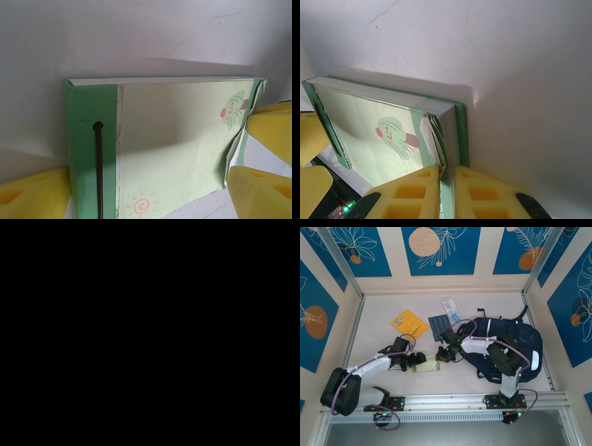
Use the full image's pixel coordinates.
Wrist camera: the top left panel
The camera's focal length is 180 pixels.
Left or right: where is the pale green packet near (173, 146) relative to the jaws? right
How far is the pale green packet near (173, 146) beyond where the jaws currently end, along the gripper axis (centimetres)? 1.6
